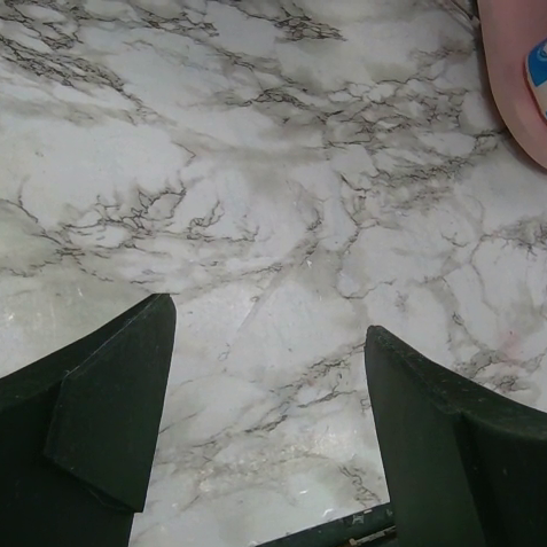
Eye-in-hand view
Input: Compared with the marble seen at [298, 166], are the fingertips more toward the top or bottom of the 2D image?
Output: bottom
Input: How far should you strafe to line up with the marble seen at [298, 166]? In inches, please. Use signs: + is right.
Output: 0.7
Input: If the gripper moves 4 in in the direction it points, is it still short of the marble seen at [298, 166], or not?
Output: yes
